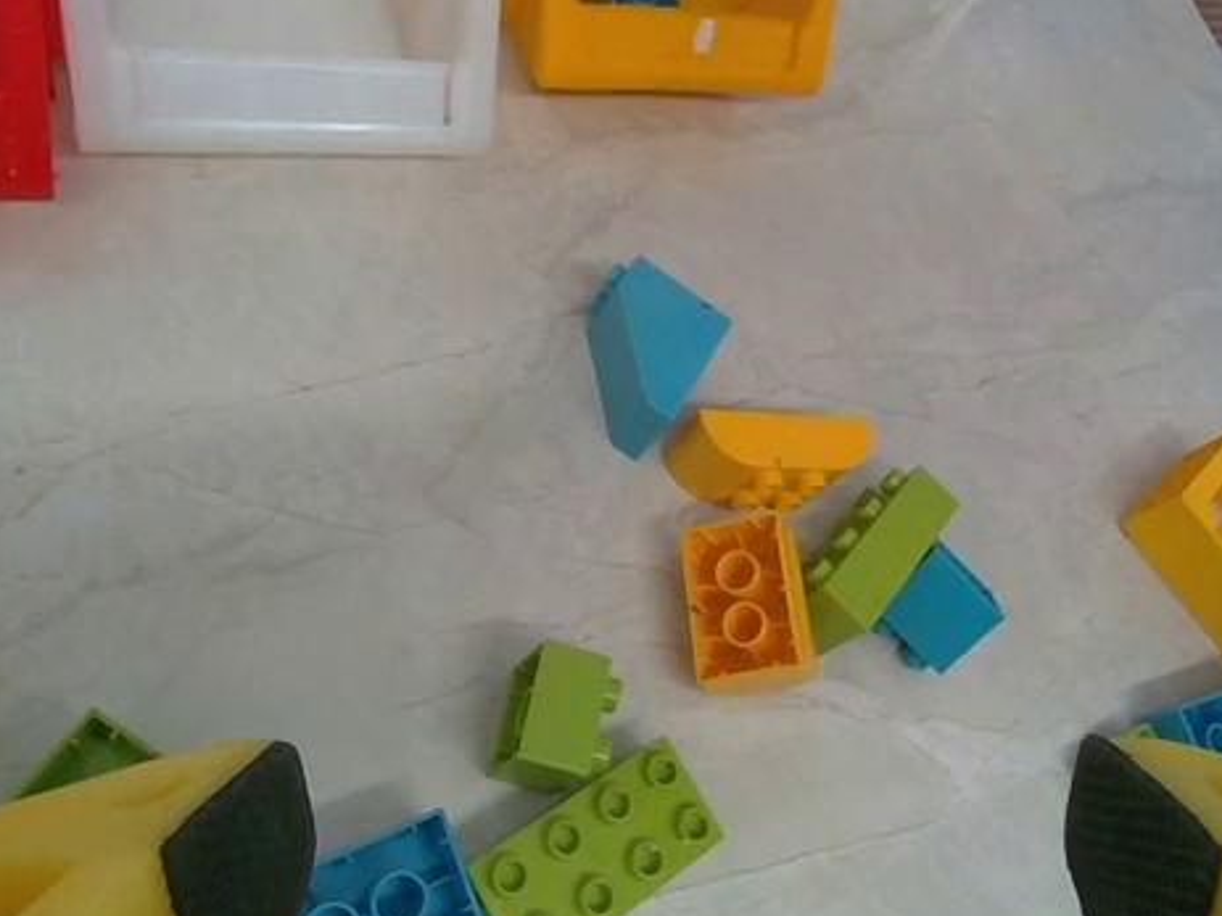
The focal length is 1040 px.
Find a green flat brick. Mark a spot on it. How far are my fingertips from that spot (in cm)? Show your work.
Where the fingertips would meet: pixel (690, 796), depth ≈ 9.3 cm
Green flat brick: pixel (603, 859), depth ≈ 26.2 cm
Forward = object depth - fingertip depth = 26.2 - 9.3 = 16.9 cm
Right of the fingertips ≈ -2.1 cm
Down from the fingertips ≈ 8.0 cm
Straight-line distance = sqrt(forward^2 + right^2 + down^2) = sqrt(16.9^2 + (-2.1)^2 + 8.0^2) = 18.8 cm
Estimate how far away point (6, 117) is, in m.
0.26
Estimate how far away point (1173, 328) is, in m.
0.49
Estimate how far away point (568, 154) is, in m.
0.39
